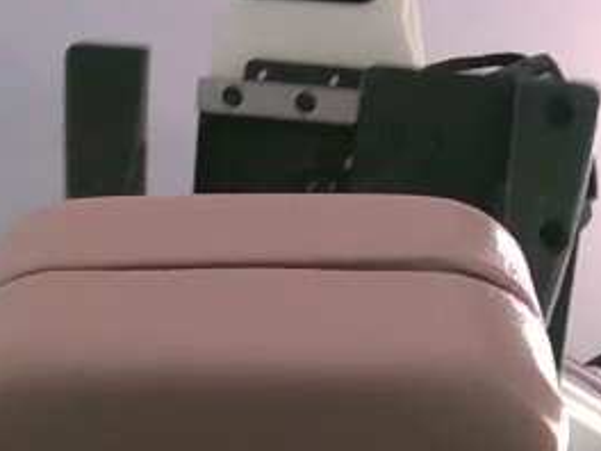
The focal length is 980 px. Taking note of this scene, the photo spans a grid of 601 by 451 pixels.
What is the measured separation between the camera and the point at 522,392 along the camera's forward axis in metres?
0.10

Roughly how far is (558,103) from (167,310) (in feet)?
0.56

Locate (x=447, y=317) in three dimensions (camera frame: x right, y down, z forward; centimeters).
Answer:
(1.5, 1.0, 10.1)

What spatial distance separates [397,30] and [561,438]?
19.0cm

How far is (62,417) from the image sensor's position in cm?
9.8

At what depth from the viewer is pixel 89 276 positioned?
0.345 ft

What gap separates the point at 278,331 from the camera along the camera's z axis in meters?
0.10

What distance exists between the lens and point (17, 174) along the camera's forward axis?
77.1 centimetres

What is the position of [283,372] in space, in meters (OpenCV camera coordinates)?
(-0.002, 0.015, 0.096)

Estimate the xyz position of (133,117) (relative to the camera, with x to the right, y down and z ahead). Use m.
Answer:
(-0.042, -0.026, 0.250)

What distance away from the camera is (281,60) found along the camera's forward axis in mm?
278

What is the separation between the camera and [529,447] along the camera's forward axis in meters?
0.10

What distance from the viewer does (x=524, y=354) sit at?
3.95 inches

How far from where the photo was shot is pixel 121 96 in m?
0.25

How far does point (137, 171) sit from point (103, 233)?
0.14m

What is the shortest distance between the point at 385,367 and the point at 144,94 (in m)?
0.17
